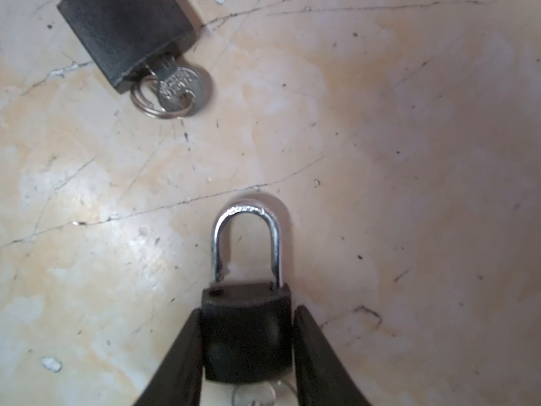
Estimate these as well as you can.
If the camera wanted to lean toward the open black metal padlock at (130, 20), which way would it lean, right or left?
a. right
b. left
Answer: b
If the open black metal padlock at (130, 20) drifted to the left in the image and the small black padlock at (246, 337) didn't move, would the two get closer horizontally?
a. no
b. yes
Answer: a
